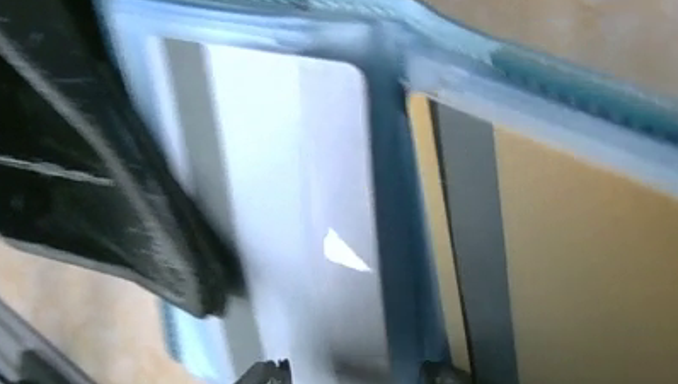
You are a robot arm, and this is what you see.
[request] Find the depth of the spot at (348,383). Give it in mm. Tell me briefly.
[reply] 146 mm.
[request] The spot at (564,202) from the grey card at (287,198), distance, in mm? Tell me briefly.
[reply] The distance is about 55 mm.
[request] How far would I have to move to get from the spot at (287,268) to the gold card at (619,302) in a straight line, in mm? Tell me briefly.
[reply] The distance is about 67 mm.
[request] Please tell me whether the gold card at (619,302) or the grey card at (287,198) is farther from the camera. Tell me briefly.
[reply] Probably the grey card.
